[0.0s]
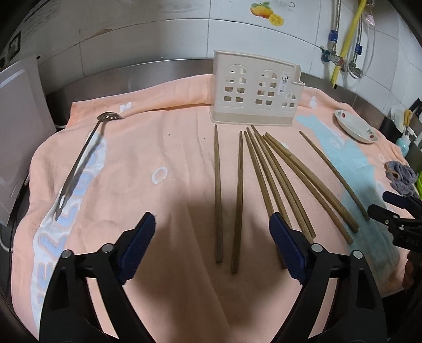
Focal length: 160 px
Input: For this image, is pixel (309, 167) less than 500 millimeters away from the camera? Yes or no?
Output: yes
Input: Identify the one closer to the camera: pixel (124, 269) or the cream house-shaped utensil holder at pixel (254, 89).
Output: pixel (124, 269)
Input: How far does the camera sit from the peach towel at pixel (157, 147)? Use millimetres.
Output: 246 millimeters
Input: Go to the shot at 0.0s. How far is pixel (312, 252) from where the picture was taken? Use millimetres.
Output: 64 millimeters
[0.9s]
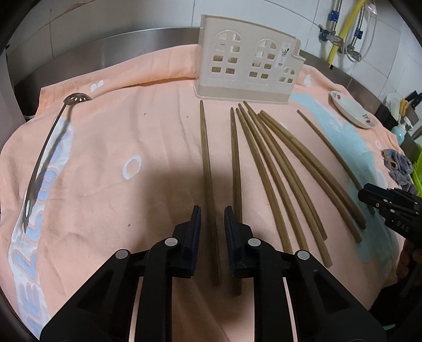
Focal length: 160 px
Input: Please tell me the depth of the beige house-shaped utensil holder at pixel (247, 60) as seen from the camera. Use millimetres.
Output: 204 millimeters
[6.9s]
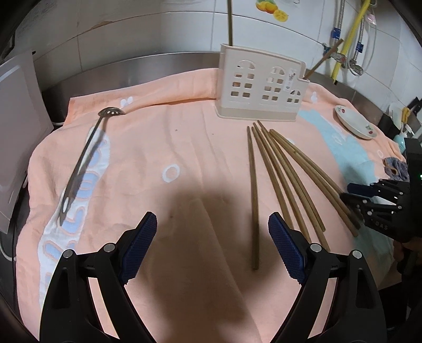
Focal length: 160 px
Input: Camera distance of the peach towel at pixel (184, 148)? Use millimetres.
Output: 237 millimeters
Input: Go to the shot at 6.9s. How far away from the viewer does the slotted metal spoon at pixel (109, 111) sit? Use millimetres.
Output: 250 millimeters
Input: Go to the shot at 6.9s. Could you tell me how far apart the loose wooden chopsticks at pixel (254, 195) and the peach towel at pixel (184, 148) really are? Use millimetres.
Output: 120 millimeters
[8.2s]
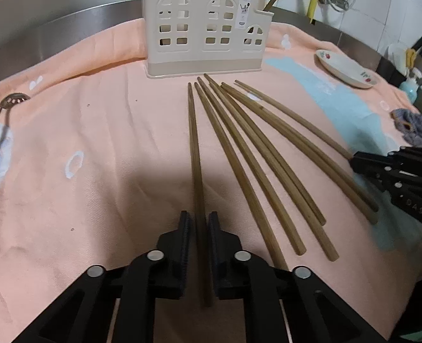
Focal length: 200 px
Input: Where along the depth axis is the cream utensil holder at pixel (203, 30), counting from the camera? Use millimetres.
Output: 209 millimeters
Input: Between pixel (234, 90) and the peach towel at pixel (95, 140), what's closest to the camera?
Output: the peach towel at pixel (95, 140)
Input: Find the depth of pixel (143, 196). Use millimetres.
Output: 132 millimeters
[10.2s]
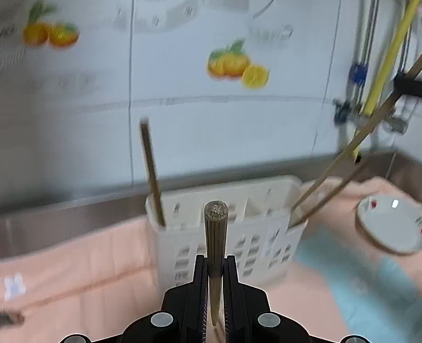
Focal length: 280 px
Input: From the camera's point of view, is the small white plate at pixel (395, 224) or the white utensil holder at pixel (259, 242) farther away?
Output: the small white plate
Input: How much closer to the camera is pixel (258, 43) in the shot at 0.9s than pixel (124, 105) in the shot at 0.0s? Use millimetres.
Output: 151 millimeters
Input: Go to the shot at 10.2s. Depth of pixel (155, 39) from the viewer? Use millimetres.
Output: 304 millimeters
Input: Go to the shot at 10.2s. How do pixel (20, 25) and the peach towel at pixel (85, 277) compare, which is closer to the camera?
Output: pixel (20, 25)
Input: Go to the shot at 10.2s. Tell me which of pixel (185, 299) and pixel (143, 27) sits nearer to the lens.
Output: pixel (185, 299)
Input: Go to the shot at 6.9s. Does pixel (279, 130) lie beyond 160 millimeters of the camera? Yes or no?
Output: yes
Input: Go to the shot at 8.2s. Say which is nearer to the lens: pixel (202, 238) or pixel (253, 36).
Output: pixel (202, 238)
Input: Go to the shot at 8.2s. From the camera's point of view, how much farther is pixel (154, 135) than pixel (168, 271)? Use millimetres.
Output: 100 millimeters
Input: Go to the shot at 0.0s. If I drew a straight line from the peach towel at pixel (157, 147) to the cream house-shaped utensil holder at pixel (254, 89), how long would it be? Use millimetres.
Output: 200 millimeters
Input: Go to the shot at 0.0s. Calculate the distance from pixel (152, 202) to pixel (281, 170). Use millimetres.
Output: 182 millimeters
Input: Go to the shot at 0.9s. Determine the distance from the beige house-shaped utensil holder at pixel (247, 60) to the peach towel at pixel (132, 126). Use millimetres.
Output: 193 millimeters
